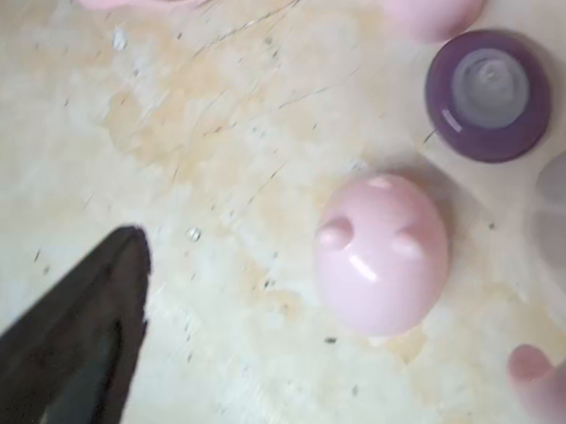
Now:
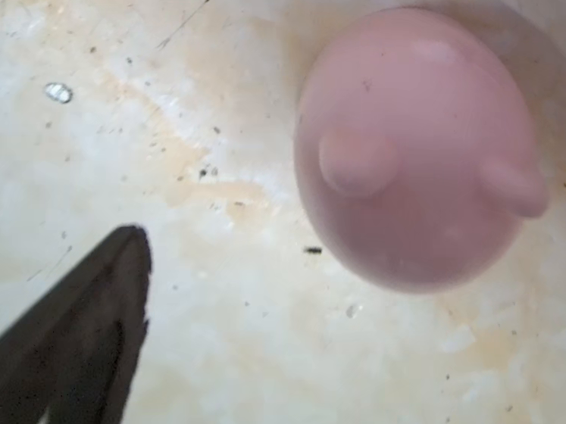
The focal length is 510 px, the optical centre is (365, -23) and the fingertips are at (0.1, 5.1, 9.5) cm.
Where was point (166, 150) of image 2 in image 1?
[246, 269]
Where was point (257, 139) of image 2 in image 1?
[297, 261]
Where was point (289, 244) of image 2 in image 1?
[316, 335]
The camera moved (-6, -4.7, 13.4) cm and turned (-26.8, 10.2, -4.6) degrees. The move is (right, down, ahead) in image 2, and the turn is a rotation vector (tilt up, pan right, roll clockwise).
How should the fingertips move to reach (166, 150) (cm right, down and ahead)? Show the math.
In image 1: (246, 269)
Lens distortion: small, but non-square pixels can throw off triangulation
Depth by eye ≈ 15.8 cm
Right of the camera ≈ -6.2 cm
Down from the camera ≈ 5.0 cm
From the fingertips = (right, down, depth) - fingertips = (-6.2, 5.0, 15.8) - (0.1, 5.1, 9.5) = (-6.3, -0.1, 6.3) cm
Between the fingers? no
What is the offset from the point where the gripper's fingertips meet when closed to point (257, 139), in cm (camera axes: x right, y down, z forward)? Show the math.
In image 1: (297, 261)
Lens distortion: small, but non-square pixels can throw off triangulation
Depth by eye ≈ 15.9 cm
Right of the camera ≈ -3.4 cm
Down from the camera ≈ 4.7 cm
From the fingertips = (right, down, depth) - fingertips = (-3.4, 4.7, 15.9) - (0.1, 5.1, 9.5) = (-3.5, -0.4, 6.4) cm
Between the fingers? no
